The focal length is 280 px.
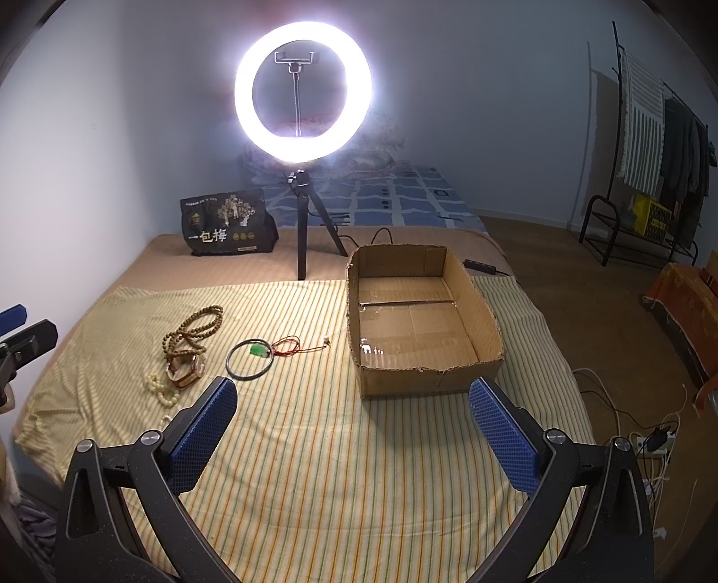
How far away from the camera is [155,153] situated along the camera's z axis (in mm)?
630

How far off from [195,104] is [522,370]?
50.59 inches

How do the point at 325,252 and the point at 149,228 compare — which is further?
the point at 149,228

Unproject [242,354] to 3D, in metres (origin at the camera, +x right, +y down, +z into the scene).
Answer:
(-0.158, 0.079, 0.364)

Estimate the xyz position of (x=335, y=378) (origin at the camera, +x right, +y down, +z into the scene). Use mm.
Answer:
(-22, 98, 331)

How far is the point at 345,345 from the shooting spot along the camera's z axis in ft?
1.23

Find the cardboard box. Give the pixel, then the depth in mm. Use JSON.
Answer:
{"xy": [488, 323], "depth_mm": 321}

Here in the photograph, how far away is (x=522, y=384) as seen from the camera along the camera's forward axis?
0.991ft

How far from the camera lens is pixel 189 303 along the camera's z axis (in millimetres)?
459

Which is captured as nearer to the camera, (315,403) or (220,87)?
(315,403)

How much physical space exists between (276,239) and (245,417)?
18.13 inches

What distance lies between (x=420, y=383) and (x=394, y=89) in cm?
167.9

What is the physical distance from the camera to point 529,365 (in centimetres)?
32.4

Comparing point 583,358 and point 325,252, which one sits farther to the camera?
point 583,358

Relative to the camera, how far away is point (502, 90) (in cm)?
115.7

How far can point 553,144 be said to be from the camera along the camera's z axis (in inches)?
50.43

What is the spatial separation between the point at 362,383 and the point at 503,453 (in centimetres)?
21.4

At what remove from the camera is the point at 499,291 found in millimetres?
453
